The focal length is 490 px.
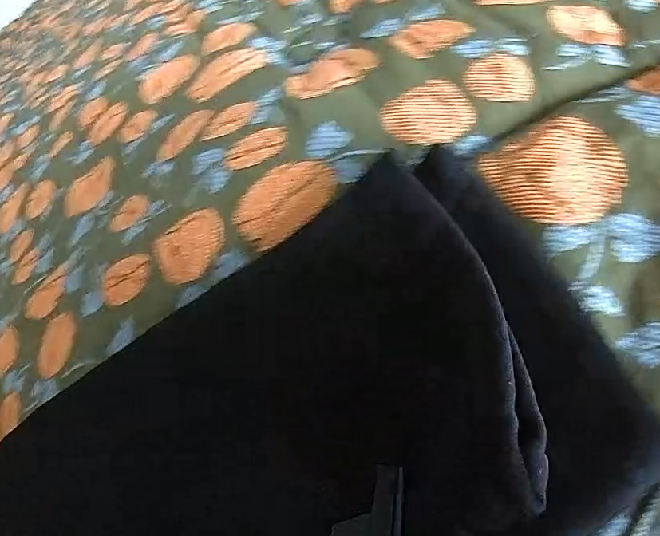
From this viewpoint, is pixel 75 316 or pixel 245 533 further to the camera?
pixel 75 316

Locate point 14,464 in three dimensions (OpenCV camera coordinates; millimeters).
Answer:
(-164, 88, 193)

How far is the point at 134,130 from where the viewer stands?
0.298 meters

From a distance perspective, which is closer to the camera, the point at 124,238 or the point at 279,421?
the point at 279,421

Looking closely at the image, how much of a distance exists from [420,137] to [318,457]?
0.414ft

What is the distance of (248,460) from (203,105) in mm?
210

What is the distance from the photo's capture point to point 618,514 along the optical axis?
94mm

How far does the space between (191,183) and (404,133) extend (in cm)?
10.8

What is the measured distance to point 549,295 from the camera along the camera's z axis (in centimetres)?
12.6

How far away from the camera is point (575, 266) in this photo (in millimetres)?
133

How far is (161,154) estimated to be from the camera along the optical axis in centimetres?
26.4

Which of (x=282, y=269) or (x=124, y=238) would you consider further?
(x=124, y=238)

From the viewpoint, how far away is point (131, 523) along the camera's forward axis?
0.485 ft

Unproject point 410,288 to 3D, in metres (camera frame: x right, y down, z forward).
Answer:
(0.024, 0.006, 0.142)

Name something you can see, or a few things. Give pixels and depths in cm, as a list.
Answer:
- bed cover (563, 67): 17.8 cm
- pants (212, 442): 14.8 cm

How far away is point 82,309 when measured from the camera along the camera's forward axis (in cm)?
22.8

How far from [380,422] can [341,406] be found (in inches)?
0.52

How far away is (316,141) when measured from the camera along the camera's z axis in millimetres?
211
